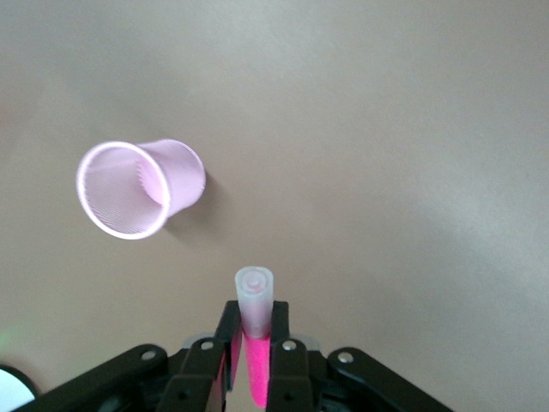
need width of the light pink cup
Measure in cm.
About 8.6 cm, judging by the image.
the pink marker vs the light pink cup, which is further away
It would be the light pink cup.
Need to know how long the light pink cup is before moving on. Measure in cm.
I make the light pink cup about 12.7 cm.
